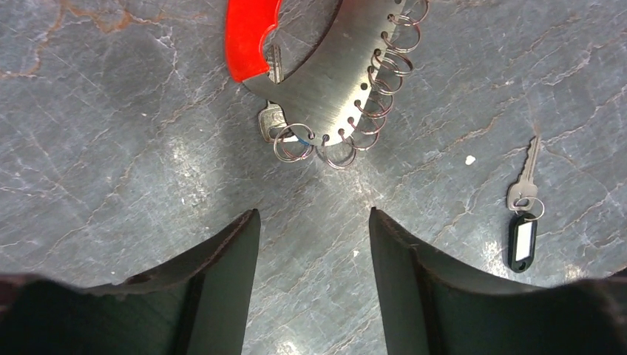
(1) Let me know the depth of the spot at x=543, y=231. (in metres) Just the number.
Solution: 0.240
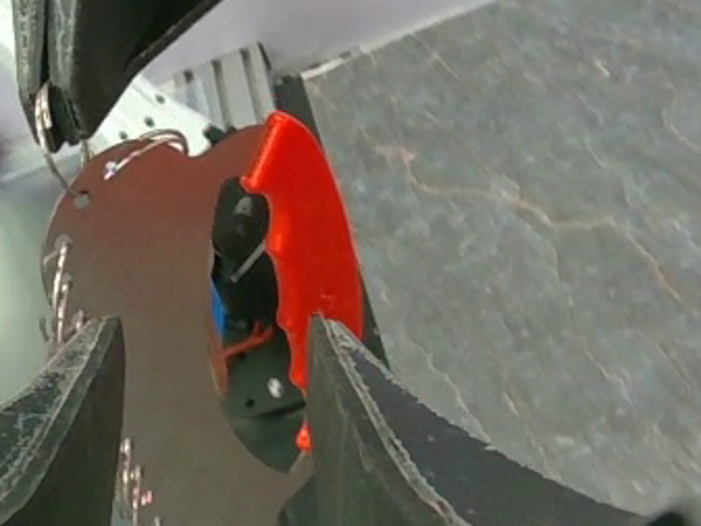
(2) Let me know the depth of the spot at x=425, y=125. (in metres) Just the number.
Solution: 0.739
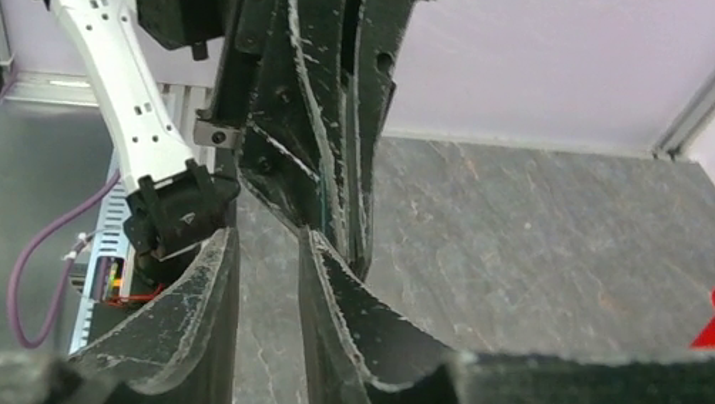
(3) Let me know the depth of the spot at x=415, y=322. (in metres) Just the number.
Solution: 0.687
